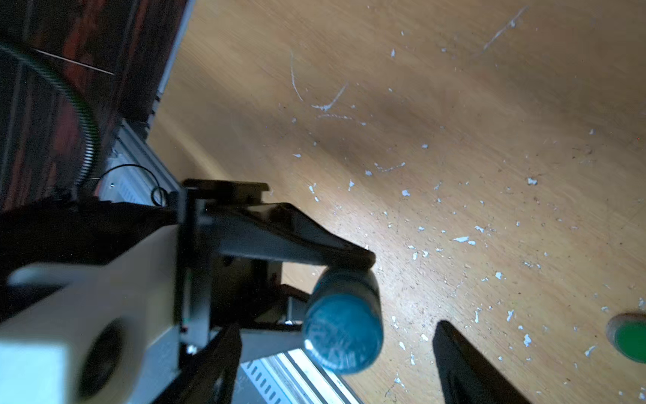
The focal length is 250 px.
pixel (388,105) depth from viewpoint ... 285 mm.
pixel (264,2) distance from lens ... 355 mm.
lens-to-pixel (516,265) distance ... 242 mm.
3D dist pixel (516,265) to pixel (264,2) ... 438 mm.
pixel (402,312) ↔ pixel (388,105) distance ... 224 mm.
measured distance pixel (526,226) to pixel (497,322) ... 94 mm.
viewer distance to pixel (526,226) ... 235 mm.
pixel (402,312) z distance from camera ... 296 mm.
